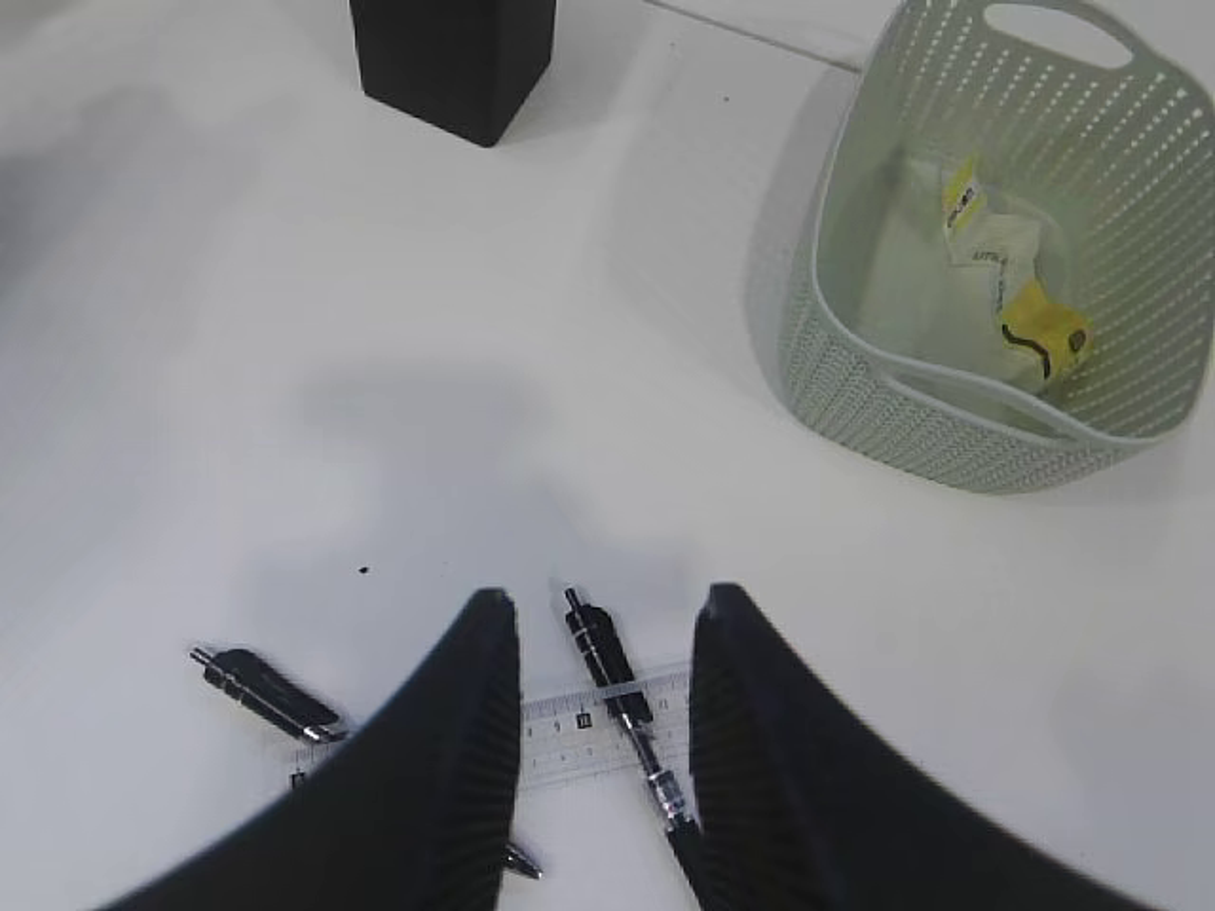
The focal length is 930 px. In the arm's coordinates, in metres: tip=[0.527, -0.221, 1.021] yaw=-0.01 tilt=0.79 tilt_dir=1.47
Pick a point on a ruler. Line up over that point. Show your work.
Ruler: pixel (589, 716)
Going straight down, the gripper lands at: (528, 717)
Offset right in the picture ≈ 0.022 m
Offset up in the picture ≈ -0.001 m
Picture right, in the arm's axes = (cos(yaw), sin(yaw)) = (cos(-0.01), sin(-0.01)) = (1.000, -0.010)
Picture up, in the arm's axes = (-sin(yaw), cos(yaw)) = (0.010, 1.000)
Move = offset right × picture right + offset up × picture up = 0.022 × (1.000, -0.010) + (-0.001) × (0.010, 1.000) = (0.022, -0.001) m
Target = tip + move = (0.527, -0.221) + (0.022, -0.001) = (0.549, -0.222) m
Distance to move = √(0.022² + (-0.001)²) = 0.022 m
Already lined up (within 0.02 m)? 0.022 ≥ 0.02, so no
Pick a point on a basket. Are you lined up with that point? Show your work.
Basket: pixel (893, 409)
Going straight down, the gripper lands at: (528, 717)
Offset right in the picture ≈ 0.133 m
Offset up in the picture ≈ 0.106 m
Picture right, in the arm's axes = (cos(yaw), sin(yaw)) = (cos(-0.01), sin(-0.01)) = (1.000, -0.010)
Picture up, in the arm's axes = (-sin(yaw), cos(yaw)) = (0.010, 1.000)
Move = offset right × picture right + offset up × picture up = 0.133 × (1.000, -0.010) + 0.106 × (0.010, 1.000) = (0.134, 0.105) m
Target = tip + move = (0.527, -0.221) + (0.134, 0.105) = (0.661, -0.116) m
Distance to move = √(0.134² + 0.105²) = 0.170 m
Lined up (within 0.02 m)? 0.170 ≥ 0.02, so no
